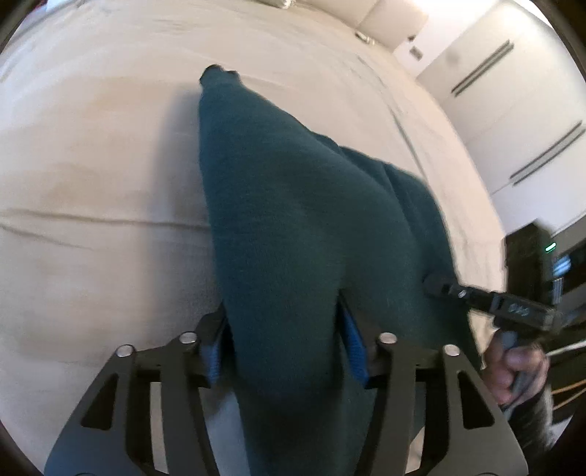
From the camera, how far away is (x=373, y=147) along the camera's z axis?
0.207m

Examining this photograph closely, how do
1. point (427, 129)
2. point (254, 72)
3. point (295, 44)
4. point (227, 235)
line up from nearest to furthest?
point (227, 235) → point (254, 72) → point (295, 44) → point (427, 129)

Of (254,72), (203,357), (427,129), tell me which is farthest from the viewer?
(427,129)

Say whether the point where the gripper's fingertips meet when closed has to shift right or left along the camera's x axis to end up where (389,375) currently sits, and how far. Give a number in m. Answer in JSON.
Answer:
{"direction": "right", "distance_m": 0.031}

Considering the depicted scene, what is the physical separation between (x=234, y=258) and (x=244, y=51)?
24.0 centimetres

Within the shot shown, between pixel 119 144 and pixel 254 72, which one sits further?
pixel 254 72

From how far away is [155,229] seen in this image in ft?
0.298

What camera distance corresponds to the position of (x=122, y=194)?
8.5 centimetres

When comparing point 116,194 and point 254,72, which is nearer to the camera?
point 116,194

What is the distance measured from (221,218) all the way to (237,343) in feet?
0.168

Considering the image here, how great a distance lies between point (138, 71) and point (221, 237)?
162 millimetres

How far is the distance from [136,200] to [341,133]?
6.82 inches

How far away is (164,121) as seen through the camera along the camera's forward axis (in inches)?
4.30

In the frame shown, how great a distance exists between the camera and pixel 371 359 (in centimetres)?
6.5

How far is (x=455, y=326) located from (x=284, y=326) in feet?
0.564

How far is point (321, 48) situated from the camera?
0.309 meters

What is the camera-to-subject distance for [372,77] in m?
0.354

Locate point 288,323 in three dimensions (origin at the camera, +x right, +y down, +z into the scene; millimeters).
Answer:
(0, 33, 83)

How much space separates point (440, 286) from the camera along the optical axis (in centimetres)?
15.4

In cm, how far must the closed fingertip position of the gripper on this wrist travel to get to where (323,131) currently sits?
13.4

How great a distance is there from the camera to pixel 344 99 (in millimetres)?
226

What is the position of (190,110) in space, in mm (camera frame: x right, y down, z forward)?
(-65, -84, 121)

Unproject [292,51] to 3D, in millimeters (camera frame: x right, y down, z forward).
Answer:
(5, -265, 240)

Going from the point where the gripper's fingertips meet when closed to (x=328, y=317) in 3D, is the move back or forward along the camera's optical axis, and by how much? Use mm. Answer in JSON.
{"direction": "back", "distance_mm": 38}

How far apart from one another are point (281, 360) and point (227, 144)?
9.7 centimetres

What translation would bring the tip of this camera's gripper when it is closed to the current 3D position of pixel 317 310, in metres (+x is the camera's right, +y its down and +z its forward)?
(0.012, -0.005, -0.041)

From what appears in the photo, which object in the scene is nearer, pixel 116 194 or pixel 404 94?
pixel 116 194
